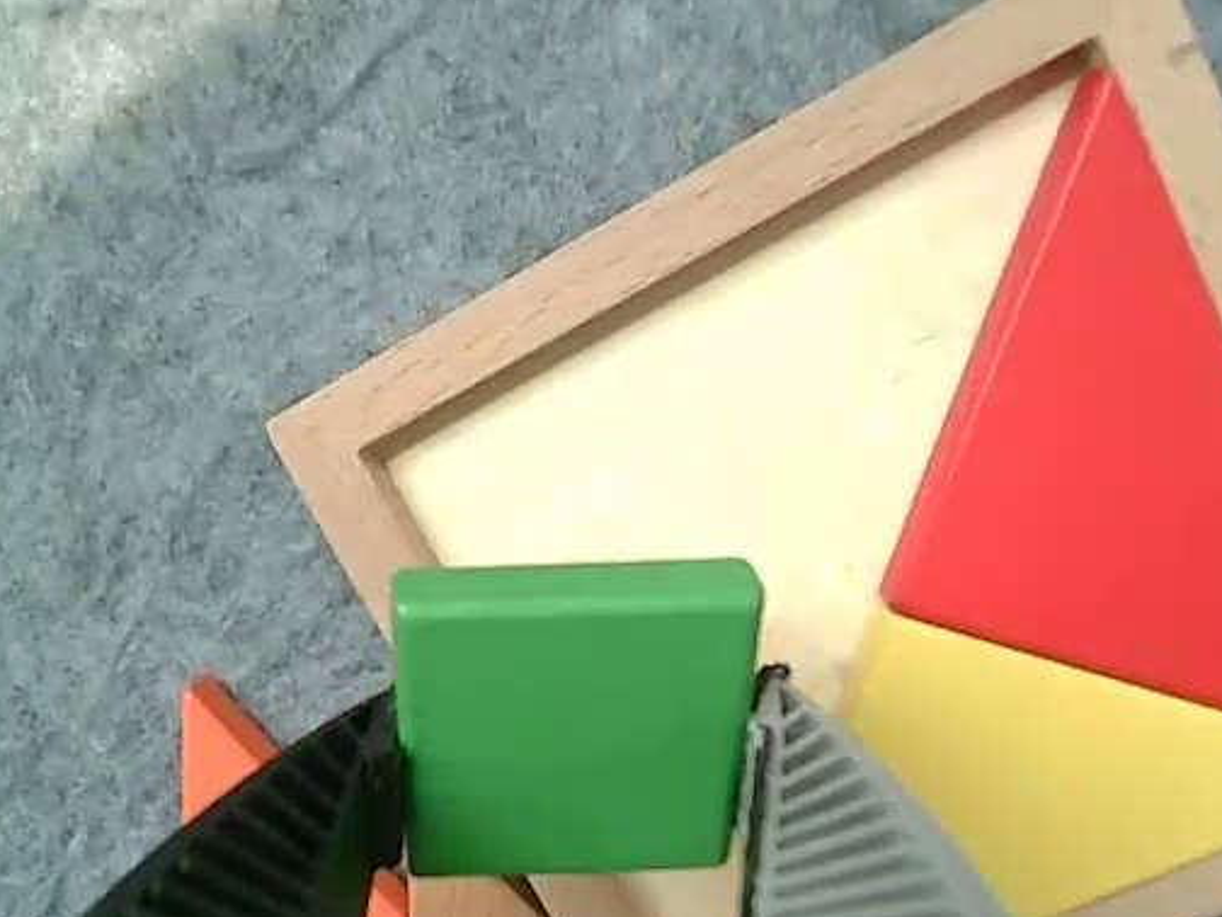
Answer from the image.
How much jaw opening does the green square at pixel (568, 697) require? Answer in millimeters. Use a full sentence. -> The real-world width of the green square at pixel (568, 697) is close to 38 mm.
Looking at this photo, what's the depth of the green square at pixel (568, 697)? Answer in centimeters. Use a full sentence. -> The depth of the green square at pixel (568, 697) is 11.7 cm.
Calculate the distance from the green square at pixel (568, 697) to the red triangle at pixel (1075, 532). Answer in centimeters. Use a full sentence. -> The distance from the green square at pixel (568, 697) to the red triangle at pixel (1075, 532) is 7.1 cm.
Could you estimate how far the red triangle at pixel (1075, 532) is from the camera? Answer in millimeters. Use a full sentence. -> Measured from the camera, the red triangle at pixel (1075, 532) is 138 mm away.
